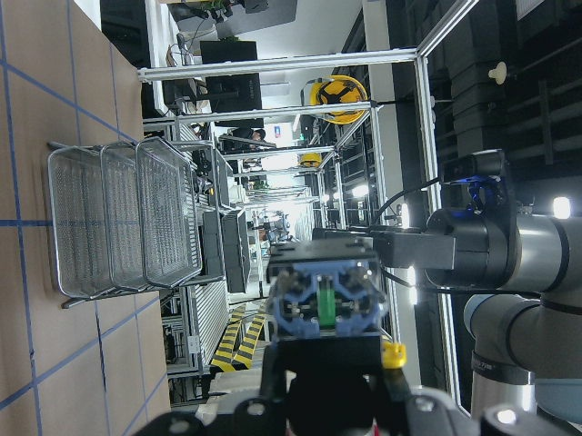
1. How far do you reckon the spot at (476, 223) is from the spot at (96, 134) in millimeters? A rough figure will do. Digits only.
864
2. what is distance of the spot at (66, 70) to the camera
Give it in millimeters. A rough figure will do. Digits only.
830
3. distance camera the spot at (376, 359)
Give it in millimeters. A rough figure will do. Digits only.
129
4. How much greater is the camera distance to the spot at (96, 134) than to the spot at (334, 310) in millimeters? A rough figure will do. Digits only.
822
